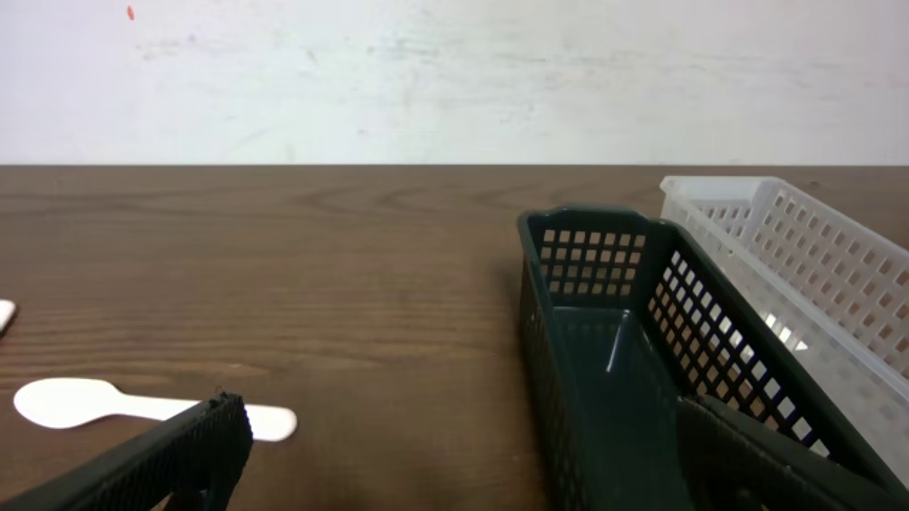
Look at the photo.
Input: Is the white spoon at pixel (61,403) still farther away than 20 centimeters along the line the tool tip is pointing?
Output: no
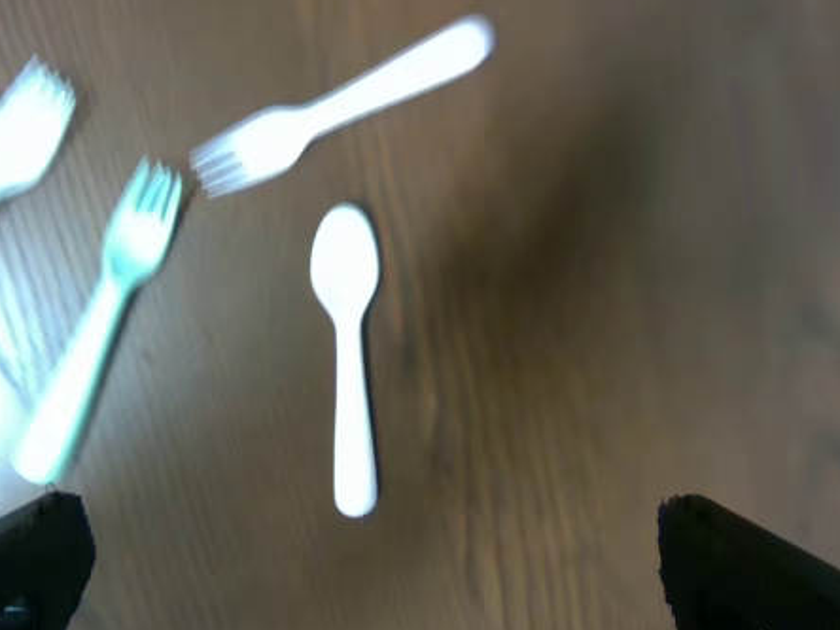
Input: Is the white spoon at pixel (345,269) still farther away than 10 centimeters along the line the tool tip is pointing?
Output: yes
